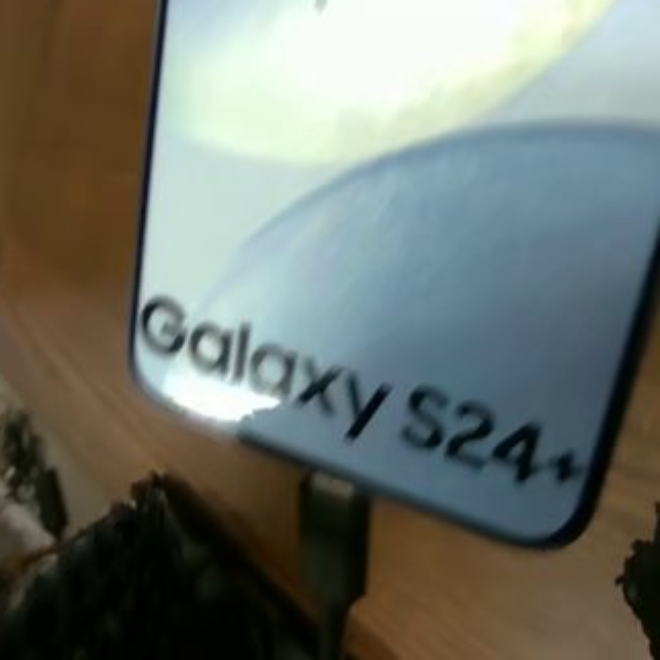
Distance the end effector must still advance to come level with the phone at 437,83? Estimated 0.5 in.
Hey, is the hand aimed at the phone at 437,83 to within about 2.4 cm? no
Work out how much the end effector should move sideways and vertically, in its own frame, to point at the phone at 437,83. Move the gripper 0.1 in to the right and 2.4 in up.
